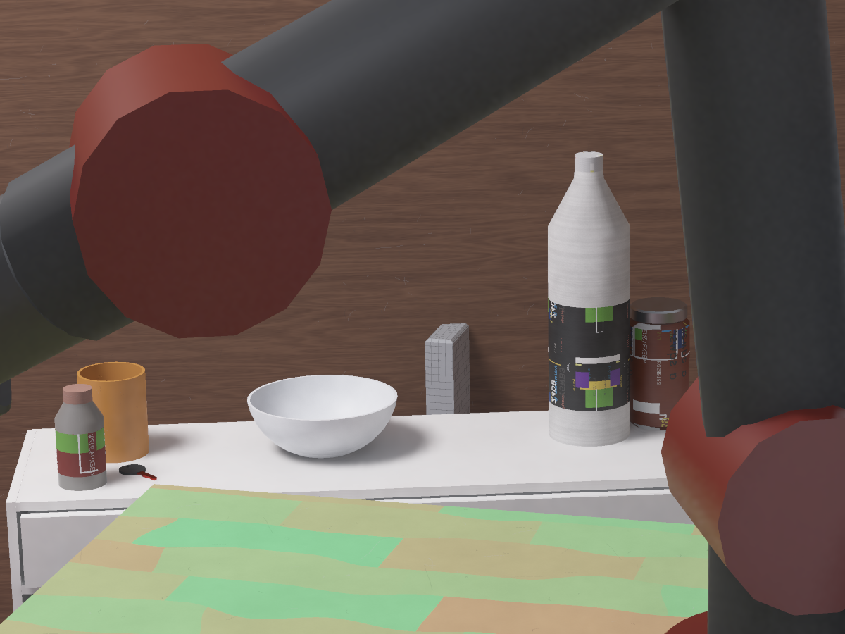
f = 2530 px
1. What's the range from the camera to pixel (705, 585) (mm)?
approx. 1421 mm
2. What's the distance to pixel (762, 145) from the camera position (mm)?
approx. 1135 mm
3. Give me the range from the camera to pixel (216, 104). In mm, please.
approx. 947 mm
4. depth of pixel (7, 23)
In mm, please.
approx. 3237 mm
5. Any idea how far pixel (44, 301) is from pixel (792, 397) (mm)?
approx. 364 mm
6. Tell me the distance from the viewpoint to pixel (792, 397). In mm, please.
approx. 1170 mm
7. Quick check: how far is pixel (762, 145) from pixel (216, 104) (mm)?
approx. 297 mm
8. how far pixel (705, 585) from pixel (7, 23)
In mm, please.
approx. 2013 mm
